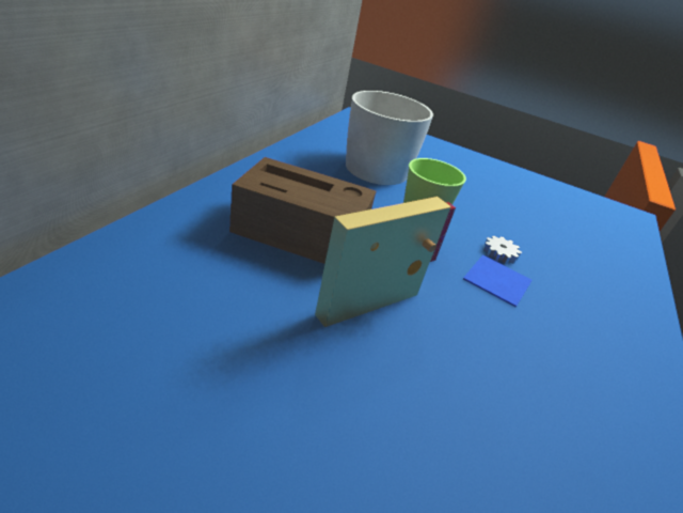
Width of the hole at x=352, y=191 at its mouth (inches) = 1.1
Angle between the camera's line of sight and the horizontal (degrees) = 36
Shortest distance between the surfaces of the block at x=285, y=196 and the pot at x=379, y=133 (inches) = 6.7
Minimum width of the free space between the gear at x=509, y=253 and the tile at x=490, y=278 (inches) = 0.3
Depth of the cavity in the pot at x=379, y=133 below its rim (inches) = 4.9
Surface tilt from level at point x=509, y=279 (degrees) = 0
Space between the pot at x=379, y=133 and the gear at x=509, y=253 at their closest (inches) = 8.3
